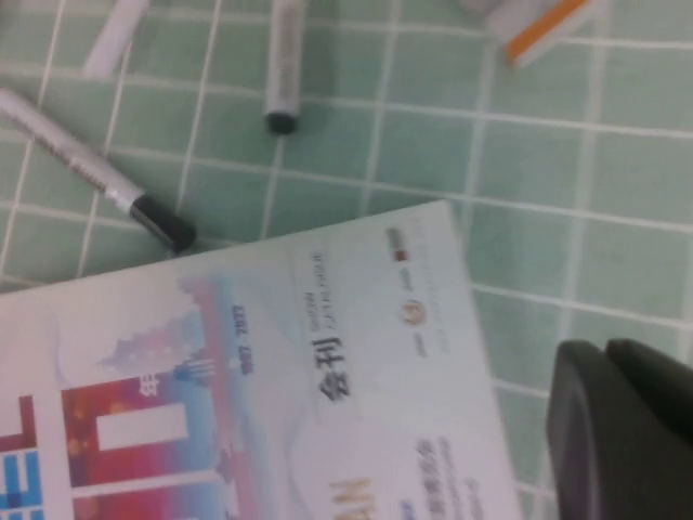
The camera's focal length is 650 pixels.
**Camera-to-spot at (535, 491) range?**
280 mm.

**So how far away from us is the spot at (312, 210) in this picture?**
324 mm.

**Which is farther from the spot the photo was taken from, the spot at (510, 28) or the spot at (55, 194)?**
The spot at (55, 194).

**Measure the spot at (322, 339) to the spot at (149, 121), straight line.**
156 mm.

**What's the camera's distance to the spot at (149, 121)?**
354 mm.

**Give me the range from the camera to the spot at (322, 339).**
298 mm.

**depth from camera for the spot at (374, 376)**
291 mm.

